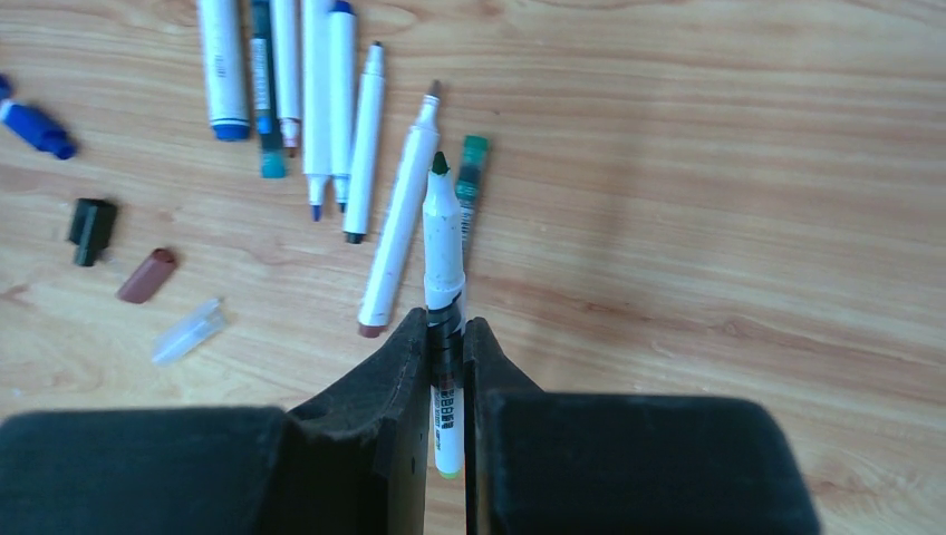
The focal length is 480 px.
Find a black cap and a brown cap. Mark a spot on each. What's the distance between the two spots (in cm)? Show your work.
Black cap: at (96, 212), depth ≈ 23.0 cm
Brown cap: at (143, 284), depth ≈ 23.3 cm
Gap in the image plane ≈ 4.1 cm
Depth gap = 23.3 - 23.0 = 0.3 cm
Straight-line distance = √(gap in the image plane² + depth gap²) = √(4.1² + 0.3²) = 4.1 cm
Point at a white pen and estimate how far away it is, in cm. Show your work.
Position in the image: (373, 75)
Edge pixels: (354, 243), (377, 42)
Size in pixels = √((377 - 354)² + (243 - 42)²) = 202 px
True size ≈ 8.5 cm
Depth = focal length · true size / size in pixels = 480 · 8.5 / 202 = 20.2 cm
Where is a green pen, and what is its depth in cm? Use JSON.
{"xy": [261, 44], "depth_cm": 20.6}
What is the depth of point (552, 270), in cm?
19.8
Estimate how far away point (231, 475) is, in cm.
3.2
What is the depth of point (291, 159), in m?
0.217
